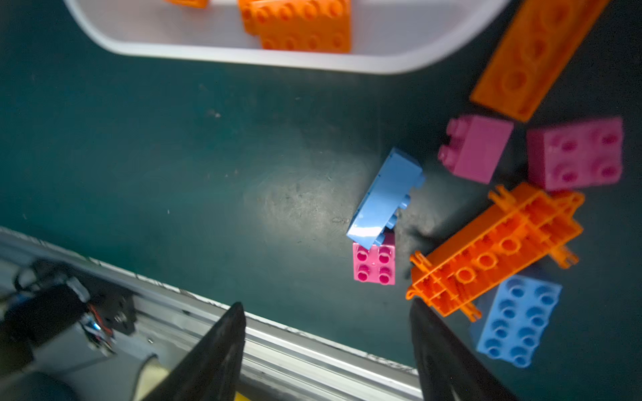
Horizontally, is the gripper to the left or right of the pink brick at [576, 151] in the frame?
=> Left
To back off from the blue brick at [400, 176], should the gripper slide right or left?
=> Left
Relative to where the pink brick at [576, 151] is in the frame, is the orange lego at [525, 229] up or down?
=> Down
